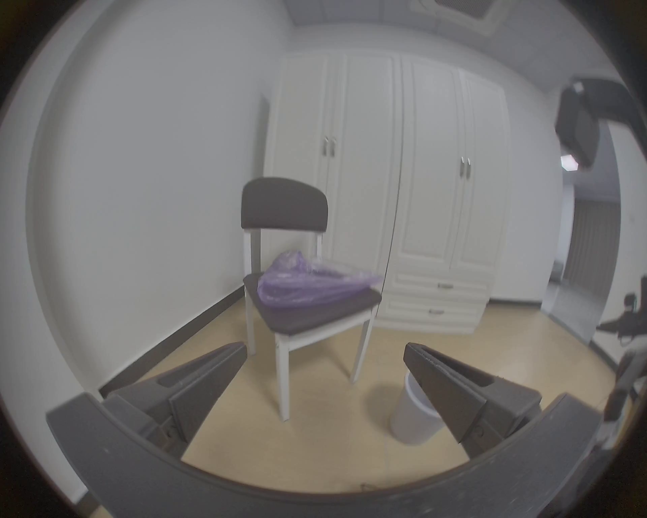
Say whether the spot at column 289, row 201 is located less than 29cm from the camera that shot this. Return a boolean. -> false
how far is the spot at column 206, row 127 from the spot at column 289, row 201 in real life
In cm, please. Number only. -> 67.6
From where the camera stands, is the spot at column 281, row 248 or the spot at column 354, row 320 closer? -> spot at column 354, row 320
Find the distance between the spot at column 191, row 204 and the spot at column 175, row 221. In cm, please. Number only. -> 12.8
